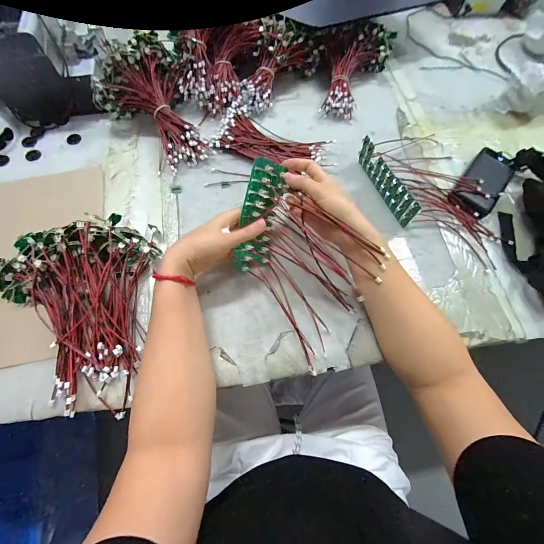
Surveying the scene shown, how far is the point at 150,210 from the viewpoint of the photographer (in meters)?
0.462

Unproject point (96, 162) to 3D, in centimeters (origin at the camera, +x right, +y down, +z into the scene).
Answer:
(-31.5, -19.7, 48.6)

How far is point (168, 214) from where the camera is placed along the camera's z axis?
460 mm

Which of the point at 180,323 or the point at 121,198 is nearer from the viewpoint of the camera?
the point at 180,323

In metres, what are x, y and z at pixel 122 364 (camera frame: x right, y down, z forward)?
(-0.202, 0.125, 0.365)

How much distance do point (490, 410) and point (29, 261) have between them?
60.1 centimetres

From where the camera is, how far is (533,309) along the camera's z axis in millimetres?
437

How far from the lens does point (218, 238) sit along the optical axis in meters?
0.343

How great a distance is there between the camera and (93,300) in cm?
36.9

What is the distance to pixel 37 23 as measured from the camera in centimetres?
42.5

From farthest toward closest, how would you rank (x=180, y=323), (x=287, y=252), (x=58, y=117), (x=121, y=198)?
(x=58, y=117), (x=121, y=198), (x=287, y=252), (x=180, y=323)

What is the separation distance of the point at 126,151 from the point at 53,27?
0.221 m

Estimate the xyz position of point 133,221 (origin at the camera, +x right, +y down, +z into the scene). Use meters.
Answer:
(-0.230, -0.083, 0.448)

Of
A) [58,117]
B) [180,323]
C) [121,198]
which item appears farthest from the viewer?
[58,117]

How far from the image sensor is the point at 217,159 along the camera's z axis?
1.635 feet

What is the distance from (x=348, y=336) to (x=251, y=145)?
374 millimetres

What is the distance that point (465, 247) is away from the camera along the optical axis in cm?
46.4

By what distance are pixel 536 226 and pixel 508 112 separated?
0.978 feet

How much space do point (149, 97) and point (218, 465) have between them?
0.651m

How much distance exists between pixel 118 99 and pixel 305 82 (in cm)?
37.8

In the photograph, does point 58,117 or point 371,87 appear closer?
point 58,117

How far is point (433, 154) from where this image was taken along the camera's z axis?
0.543 metres
